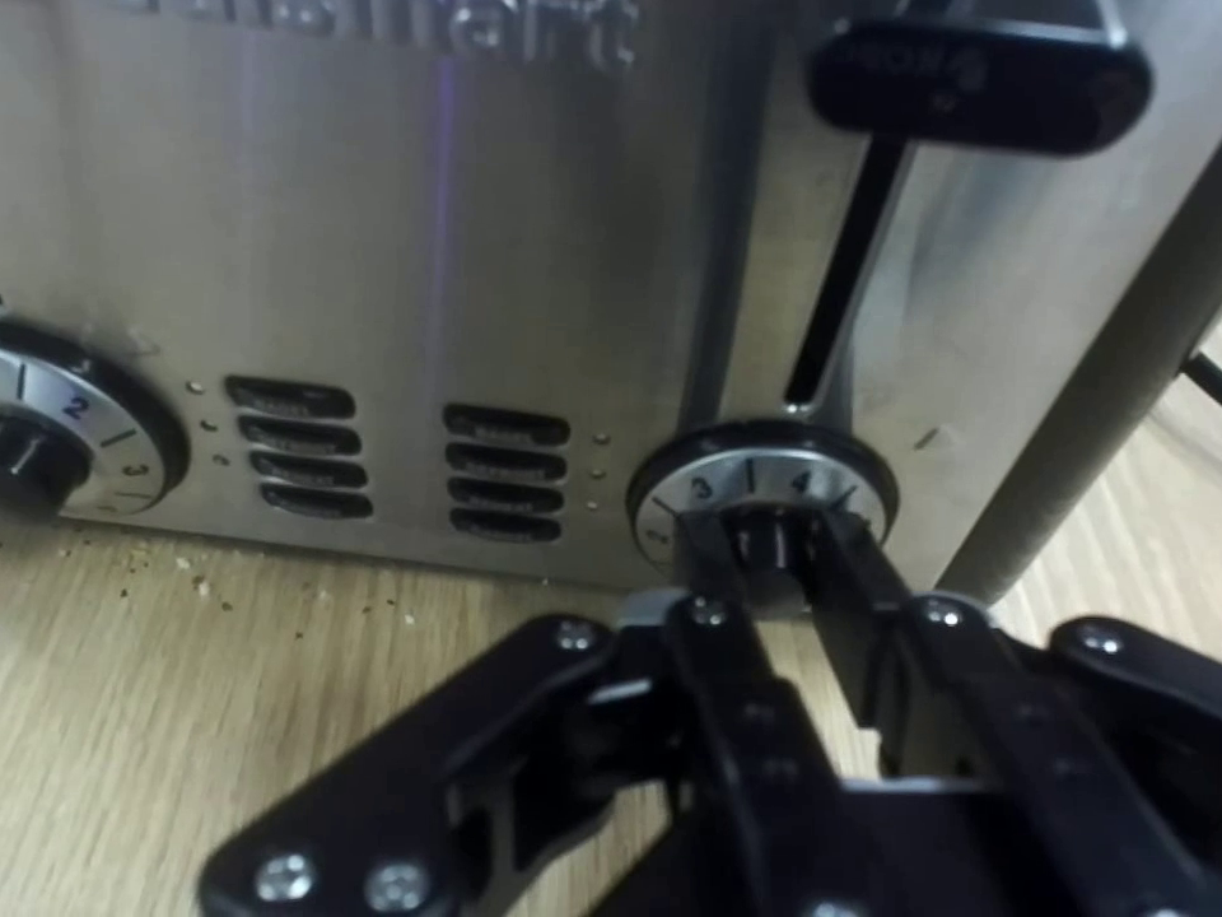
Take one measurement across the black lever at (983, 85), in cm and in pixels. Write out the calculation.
Real size ≈ 3.2 cm
Edge pixels: (806, 77), (1151, 94)
Size in the image = sqrt((1151 - 806)^2 + (94 - 77)^2) = 345 px
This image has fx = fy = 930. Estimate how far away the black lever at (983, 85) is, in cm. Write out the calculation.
Distance = focal length * real size / size in the image = 930 * 3.2 / 345 = 8.6 cm
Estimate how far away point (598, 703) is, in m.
0.117
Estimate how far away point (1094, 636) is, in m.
0.121
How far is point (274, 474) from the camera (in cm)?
18.7
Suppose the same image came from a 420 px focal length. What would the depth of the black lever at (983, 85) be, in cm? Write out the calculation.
Distance = focal length * real size / size in the image = 420 * 3.2 / 345 = 3.9 cm
